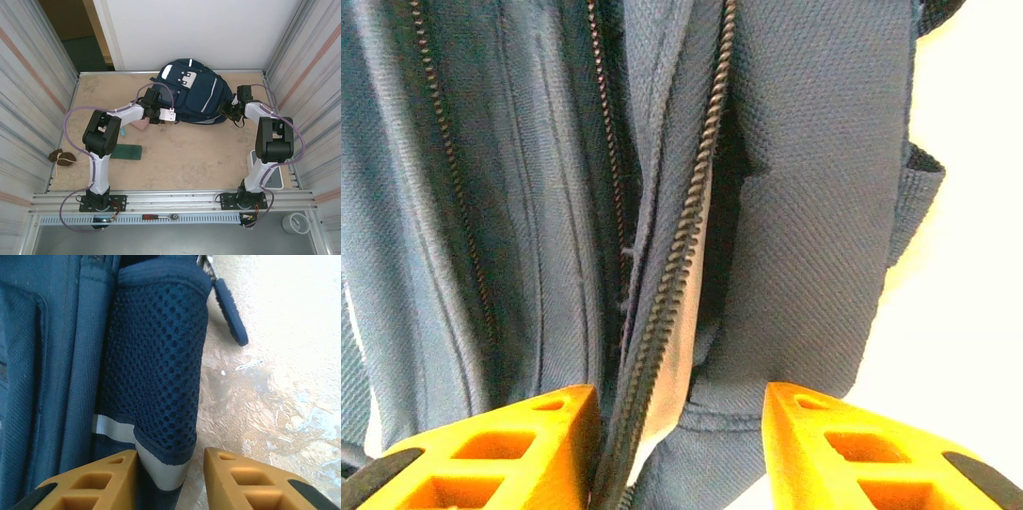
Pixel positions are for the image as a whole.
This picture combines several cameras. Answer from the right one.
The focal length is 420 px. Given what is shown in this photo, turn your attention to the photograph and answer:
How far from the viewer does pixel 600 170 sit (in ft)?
0.333

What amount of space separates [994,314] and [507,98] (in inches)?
5.14

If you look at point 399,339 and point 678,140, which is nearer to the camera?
point 678,140

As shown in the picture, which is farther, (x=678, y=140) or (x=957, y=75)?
(x=957, y=75)

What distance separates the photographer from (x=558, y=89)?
0.303 ft

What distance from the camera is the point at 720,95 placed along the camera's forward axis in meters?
0.075

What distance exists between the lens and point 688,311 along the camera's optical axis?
0.089m

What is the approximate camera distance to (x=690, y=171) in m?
0.076

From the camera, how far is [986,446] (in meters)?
0.108

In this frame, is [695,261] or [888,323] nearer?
[695,261]

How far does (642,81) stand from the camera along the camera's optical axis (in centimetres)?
7.7

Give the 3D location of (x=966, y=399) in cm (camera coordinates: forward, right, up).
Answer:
(10.8, 7.4, -3.7)

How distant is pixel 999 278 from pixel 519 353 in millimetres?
129

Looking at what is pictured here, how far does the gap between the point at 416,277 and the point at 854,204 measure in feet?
0.379

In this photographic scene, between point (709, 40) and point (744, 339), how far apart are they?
0.205 feet

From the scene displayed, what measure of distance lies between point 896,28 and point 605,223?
0.074 m

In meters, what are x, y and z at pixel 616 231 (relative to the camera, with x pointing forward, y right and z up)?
(0.107, -0.017, 0.006)

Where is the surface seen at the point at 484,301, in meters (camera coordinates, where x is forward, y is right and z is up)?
(0.119, -0.056, -0.013)

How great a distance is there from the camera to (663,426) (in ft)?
0.325

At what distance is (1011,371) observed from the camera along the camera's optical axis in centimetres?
10.3

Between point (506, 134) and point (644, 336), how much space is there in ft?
0.212
